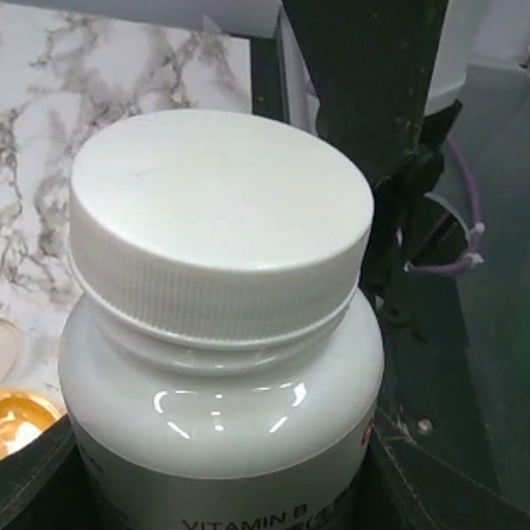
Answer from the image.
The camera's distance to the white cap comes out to 0.076 meters.
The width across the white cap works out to 0.034 meters.
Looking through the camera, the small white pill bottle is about 0.078 meters away.
